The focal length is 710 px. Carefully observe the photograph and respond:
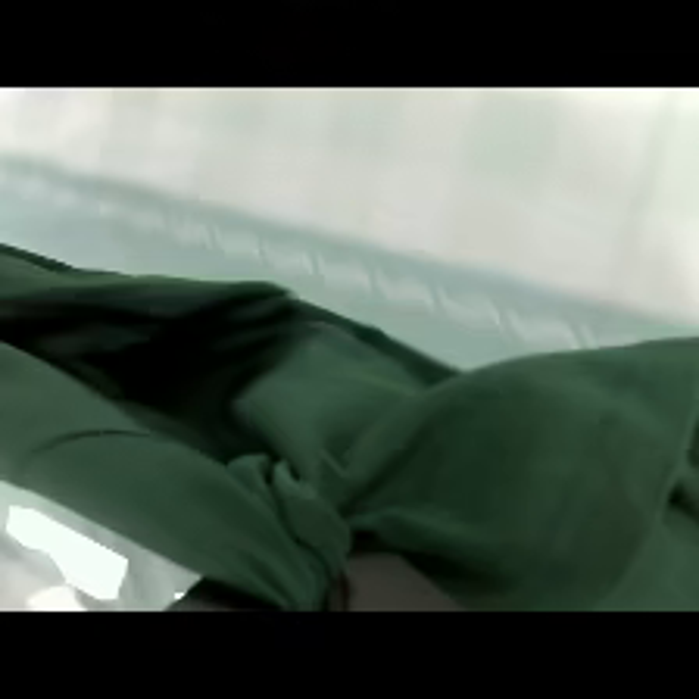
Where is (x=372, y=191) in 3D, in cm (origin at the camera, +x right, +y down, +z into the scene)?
(3.6, -10.3, 37.5)

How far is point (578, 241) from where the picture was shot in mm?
328

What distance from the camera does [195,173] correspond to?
16.87 inches

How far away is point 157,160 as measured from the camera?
0.442 metres

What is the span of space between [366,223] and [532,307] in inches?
3.84

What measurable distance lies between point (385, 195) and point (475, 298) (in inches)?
2.88

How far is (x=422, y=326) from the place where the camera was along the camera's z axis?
36.4cm

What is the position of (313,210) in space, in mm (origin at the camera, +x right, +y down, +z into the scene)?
(6, -97, 392)

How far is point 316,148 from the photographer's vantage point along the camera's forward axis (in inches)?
15.32

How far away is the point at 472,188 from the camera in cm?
35.0

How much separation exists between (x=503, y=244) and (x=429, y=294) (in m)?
0.043

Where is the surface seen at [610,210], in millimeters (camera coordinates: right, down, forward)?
(137, -80, 321)

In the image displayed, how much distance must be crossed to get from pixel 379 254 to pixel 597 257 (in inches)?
4.19

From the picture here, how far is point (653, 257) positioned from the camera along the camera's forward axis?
0.313m

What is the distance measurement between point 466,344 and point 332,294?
79 mm

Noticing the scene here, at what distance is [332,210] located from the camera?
38.7 centimetres

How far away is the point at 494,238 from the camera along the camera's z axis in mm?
346

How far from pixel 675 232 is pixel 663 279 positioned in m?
0.020
